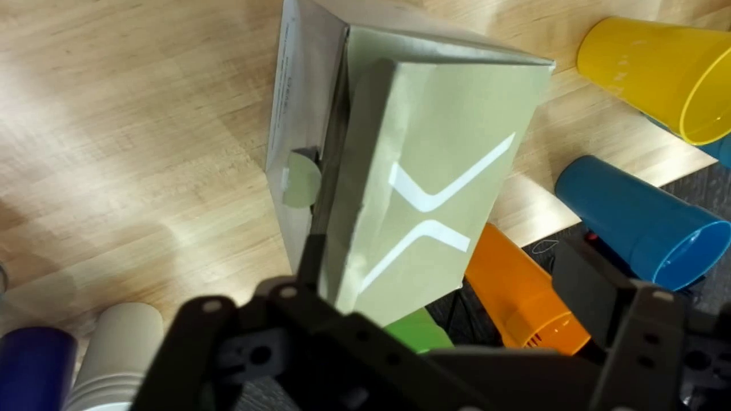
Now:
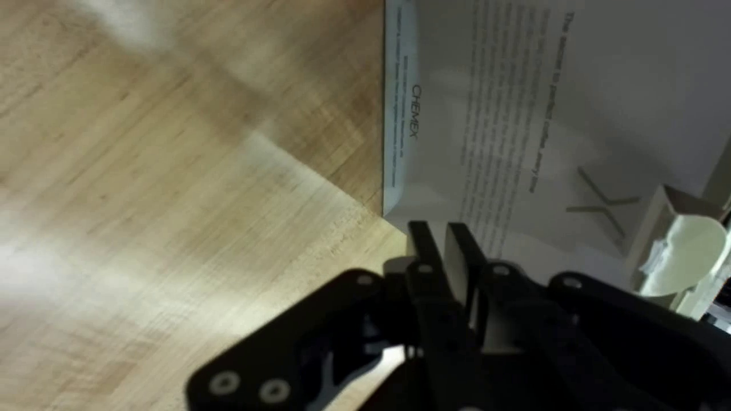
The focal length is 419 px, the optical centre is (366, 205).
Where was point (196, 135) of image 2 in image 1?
[137, 41]
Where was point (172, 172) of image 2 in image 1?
[115, 56]
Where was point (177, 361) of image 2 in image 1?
[82, 187]
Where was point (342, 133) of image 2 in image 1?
[244, 86]
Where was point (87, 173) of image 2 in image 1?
[63, 33]
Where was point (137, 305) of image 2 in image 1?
[67, 132]
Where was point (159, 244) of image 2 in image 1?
[93, 98]
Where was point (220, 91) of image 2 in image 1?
[159, 21]
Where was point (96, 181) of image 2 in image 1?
[67, 40]
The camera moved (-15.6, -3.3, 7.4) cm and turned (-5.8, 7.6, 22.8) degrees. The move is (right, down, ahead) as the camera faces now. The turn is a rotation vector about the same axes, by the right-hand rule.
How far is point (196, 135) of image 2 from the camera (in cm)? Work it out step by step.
Match in image 1: (137, 41)
Lens distortion: small
Without the rotation = (137, 41) rotated by (5.8, -7.6, -22.8) degrees = (-14, 102)
Disparity in x = -14 - 196 = -210 px
Pixels from centre = -14 - 366 = -380 px
Depth = (focal length * move right - pixels from centre * move ahead) / disparity = (419 * (-15.6) - (-380) * 7.4) / (-210) = (-6536.4 - (-2812)) / (-210) = -3724.4 / (-210) = 17.7 cm
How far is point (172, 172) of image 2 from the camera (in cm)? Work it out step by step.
Match in image 1: (115, 56)
Lens distortion: small
Without the rotation = (115, 56) rotated by (5.8, -7.6, -22.8) degrees = (-31, 127)
Disparity in x = -31 - 172 = -203 px
Pixels from centre = -31 - 366 = -397 px
Depth = (focal length * move right - pixels from centre * move ahead) / disparity = (419 * (-15.6) - (-397) * 7.4) / (-203) = (-6536.4 - (-2937.8)) / (-203) = -3598.6 / (-203) = 17.7 cm
